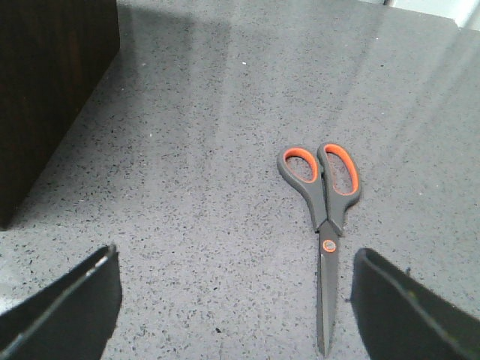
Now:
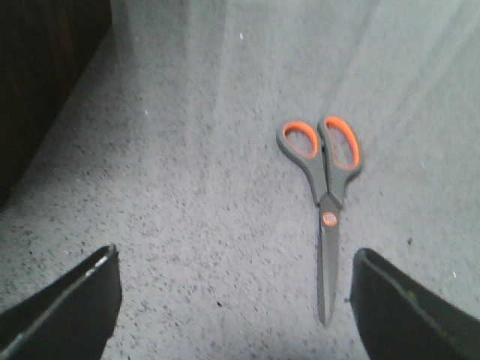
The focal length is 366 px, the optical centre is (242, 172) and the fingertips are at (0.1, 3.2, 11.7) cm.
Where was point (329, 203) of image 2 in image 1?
[329, 229]
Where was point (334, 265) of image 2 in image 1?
[333, 293]
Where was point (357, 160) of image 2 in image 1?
[356, 187]
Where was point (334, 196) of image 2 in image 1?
[334, 223]
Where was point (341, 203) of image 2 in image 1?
[340, 230]
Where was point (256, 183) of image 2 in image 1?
[256, 207]
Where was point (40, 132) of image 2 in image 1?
[47, 152]
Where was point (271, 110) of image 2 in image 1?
[272, 136]
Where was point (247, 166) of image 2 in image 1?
[248, 191]
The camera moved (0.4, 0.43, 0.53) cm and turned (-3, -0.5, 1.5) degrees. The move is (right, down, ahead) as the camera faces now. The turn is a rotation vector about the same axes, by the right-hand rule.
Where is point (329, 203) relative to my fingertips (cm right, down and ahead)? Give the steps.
Match in image 1: (329, 229)
Lens distortion: small
Without the rotation = (329, 229) rotated by (3, 0.5, -1.5) degrees = (333, 207)
Disparity in x = 333 − 329 = 4 px, too small to triangulate
Estimated depth ≈ 30.0 cm
Right of the camera = (x − centre x) × depth ÷ focal length = (329 − 242) × 30.0 ÷ 366 = 7.1 cm
Down from the camera = (y − centre y) × depth ÷ focal length = (203 − 172) × 30.0 ÷ 366 = 2.5 cm
From the fingertips = (right, down, depth) − fingertips = (7.1, 2.5, 30.0) − (0.1, 3.2, 11.7) = (7.0, -0.7, 18.3) cm
Between the fingers? no
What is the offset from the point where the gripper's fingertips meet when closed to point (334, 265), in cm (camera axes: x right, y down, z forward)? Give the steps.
Match in image 1: (333, 293)
Lens distortion: small
Without the rotation = (333, 293) rotated by (3, 0.5, -1.5) degrees = (338, 270)
Disparity in y = 270 − 265 = 5 px, too small to triangulate
Estimated depth ≈ 26.8 cm
Right of the camera = (x − centre x) × depth ÷ focal length = (334 − 242) × 26.8 ÷ 366 = 6.7 cm
Down from the camera = (y − centre y) × depth ÷ focal length = (265 − 172) × 26.8 ÷ 366 = 6.8 cm
From the fingertips = (right, down, depth) − fingertips = (6.7, 6.8, 26.8) − (0.1, 3.2, 11.7) = (6.6, 3.6, 15.1) cm
Between the fingers? no
